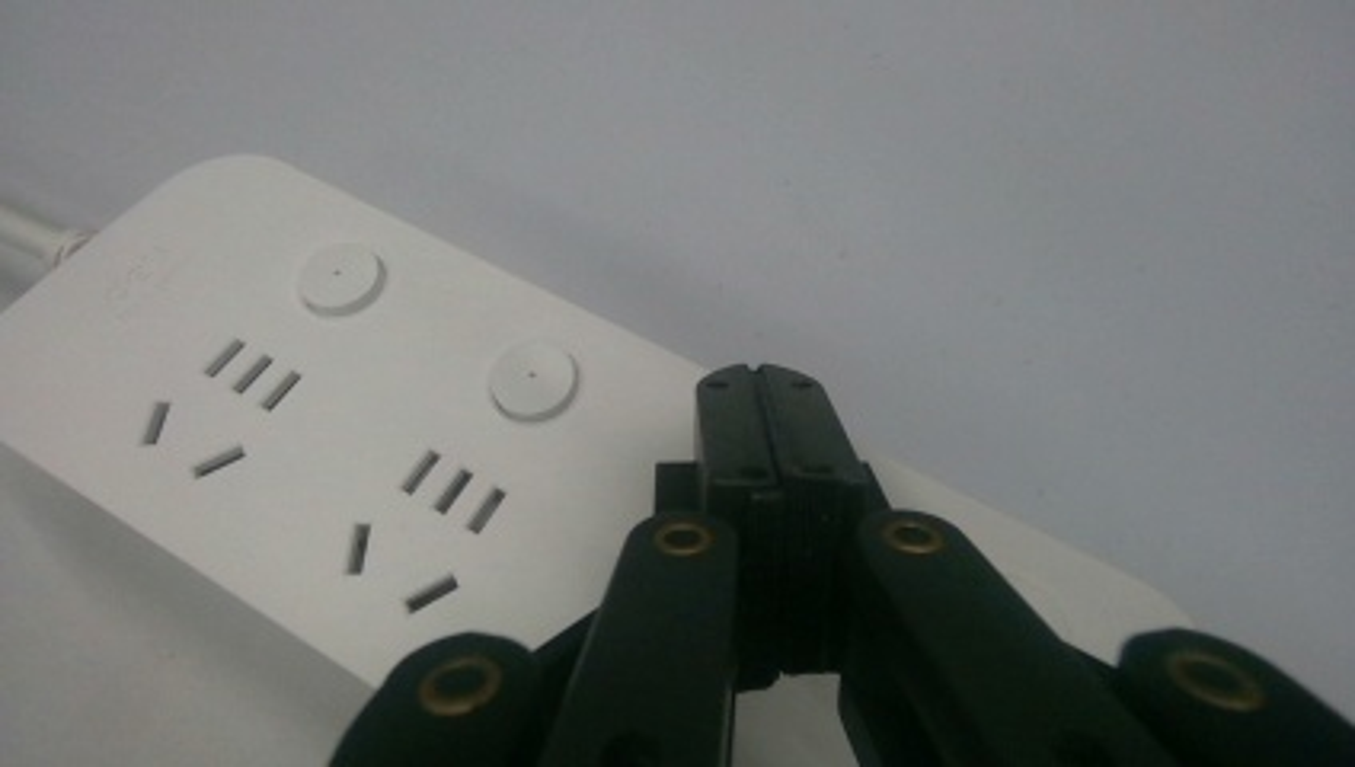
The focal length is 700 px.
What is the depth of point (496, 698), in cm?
5.4
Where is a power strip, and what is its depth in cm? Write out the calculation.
Position in the image: (349, 417)
Edges: (219, 582), (439, 241)
Apparent span = sqrt((439 - 219)**2 + (582 - 241)**2) = 406 px
Physical span ~ 6.6 cm
Distance from the camera = focal length * physical span / apparent span = 700 * 6.6 / 406 = 11.4 cm
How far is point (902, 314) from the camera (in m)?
0.16
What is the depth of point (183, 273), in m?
0.12
